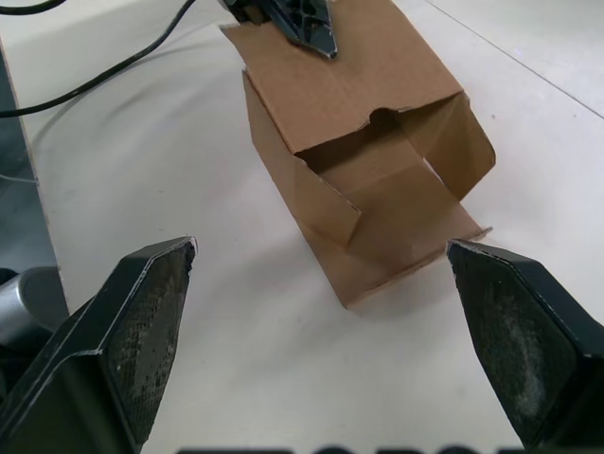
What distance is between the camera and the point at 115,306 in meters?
0.063

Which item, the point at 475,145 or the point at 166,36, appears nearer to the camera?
the point at 475,145

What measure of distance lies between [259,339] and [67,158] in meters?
0.198

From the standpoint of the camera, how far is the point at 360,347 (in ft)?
0.576

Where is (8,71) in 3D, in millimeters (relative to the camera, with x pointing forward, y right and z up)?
(316, -253, 134)

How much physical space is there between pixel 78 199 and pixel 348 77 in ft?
0.631

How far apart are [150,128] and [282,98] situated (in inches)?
5.29

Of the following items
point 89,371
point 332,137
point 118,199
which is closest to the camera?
point 89,371

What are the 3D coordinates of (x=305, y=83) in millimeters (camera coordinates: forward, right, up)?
(185, 2, 72)

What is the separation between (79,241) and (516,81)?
33.7 cm

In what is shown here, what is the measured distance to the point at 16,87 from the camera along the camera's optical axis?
30.6 centimetres

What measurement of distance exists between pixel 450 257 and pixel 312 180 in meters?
0.085

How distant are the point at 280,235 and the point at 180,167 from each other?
9.0 cm

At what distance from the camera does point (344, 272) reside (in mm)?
205

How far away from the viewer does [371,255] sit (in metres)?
0.208

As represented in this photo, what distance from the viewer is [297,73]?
0.616ft

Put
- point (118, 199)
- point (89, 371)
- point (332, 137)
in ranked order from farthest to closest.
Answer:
1. point (118, 199)
2. point (332, 137)
3. point (89, 371)

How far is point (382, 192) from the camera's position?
0.228m

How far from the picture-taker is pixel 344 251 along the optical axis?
0.693 feet

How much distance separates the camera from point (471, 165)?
8.06 inches

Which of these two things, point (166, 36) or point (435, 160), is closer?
point (435, 160)

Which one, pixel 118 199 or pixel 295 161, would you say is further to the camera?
pixel 118 199

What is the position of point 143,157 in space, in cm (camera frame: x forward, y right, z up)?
(25.7, -11.0, 4.8)
